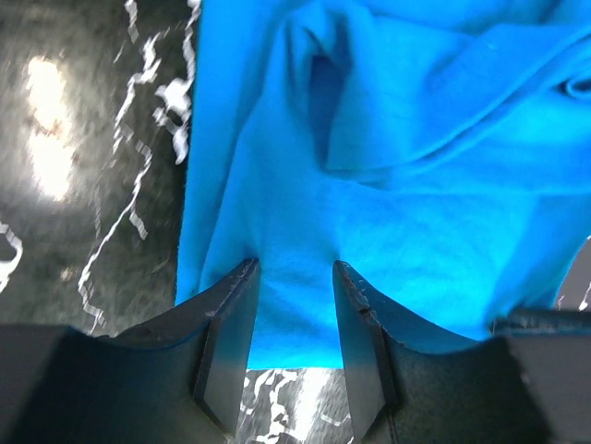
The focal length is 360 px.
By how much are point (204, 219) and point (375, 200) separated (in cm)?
7.2

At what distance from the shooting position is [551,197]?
7.68 inches

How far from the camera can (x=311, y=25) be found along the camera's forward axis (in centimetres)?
12.0

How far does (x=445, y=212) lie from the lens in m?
0.17

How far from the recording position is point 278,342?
0.534ft

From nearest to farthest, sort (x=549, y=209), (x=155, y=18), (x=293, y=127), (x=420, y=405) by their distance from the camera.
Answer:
(x=420, y=405)
(x=155, y=18)
(x=293, y=127)
(x=549, y=209)

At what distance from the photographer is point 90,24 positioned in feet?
0.35

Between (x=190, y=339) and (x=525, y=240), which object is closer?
(x=190, y=339)

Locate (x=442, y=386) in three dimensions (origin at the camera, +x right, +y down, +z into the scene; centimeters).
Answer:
(2.0, 2.2, 4.8)

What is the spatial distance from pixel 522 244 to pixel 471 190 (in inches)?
2.39

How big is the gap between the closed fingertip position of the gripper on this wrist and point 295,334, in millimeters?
34

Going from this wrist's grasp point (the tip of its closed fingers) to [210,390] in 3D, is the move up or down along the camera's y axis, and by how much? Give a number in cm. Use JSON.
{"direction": "down", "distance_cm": 1.9}

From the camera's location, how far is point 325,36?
0.403 feet

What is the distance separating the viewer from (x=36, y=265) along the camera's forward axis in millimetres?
127

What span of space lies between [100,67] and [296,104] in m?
0.06

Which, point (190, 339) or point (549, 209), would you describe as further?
point (549, 209)

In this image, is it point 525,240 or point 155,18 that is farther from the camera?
point 525,240

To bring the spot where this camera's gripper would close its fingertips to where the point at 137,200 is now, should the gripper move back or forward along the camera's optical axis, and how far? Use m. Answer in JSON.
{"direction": "back", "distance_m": 0.020}

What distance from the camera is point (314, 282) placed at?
160mm

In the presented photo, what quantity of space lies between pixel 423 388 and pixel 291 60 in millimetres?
111

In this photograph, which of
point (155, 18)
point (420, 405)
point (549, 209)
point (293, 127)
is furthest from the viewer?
point (549, 209)

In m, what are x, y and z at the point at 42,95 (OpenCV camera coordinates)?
(-0.078, -0.040, 0.109)

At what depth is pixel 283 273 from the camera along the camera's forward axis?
0.15 meters

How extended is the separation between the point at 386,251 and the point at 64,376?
0.14 metres

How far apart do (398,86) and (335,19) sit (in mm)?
35

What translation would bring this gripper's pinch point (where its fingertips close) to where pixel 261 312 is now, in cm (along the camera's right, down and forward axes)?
(-1.4, 1.9, 0.9)

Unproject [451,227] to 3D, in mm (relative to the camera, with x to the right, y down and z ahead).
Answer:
(76, 1, 176)
